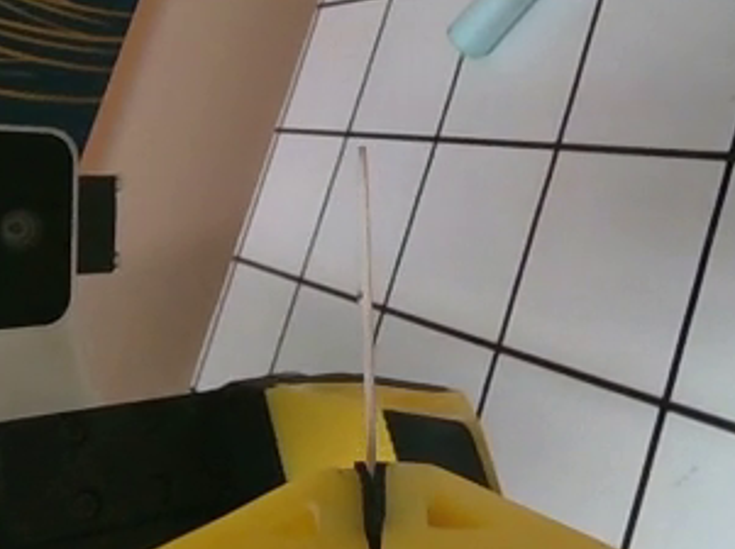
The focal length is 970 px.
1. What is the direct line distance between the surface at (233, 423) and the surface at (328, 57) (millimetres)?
507 millimetres
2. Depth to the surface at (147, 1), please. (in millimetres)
727 millimetres
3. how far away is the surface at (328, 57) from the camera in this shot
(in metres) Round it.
0.68 metres
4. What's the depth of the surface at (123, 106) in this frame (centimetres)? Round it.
73 centimetres
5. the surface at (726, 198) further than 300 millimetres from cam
Yes
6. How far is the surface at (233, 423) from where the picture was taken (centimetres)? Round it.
21 centimetres
